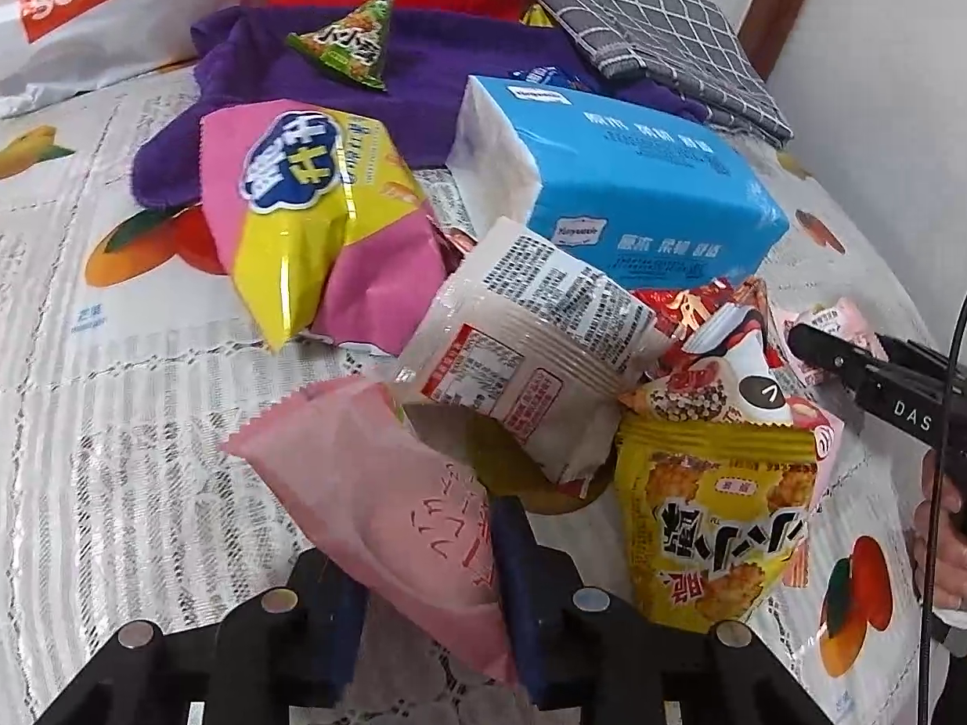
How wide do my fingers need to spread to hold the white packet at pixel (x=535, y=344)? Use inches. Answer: roughly 2.5 in
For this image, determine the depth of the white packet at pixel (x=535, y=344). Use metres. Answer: roughly 0.131 m
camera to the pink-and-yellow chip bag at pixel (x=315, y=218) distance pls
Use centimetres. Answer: roughly 12.7 cm
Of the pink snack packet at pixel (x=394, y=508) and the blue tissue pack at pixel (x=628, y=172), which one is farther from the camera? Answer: the blue tissue pack
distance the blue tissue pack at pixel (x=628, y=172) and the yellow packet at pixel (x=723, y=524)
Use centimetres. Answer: roughly 12.8 cm
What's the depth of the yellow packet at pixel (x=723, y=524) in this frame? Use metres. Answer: roughly 0.095 m
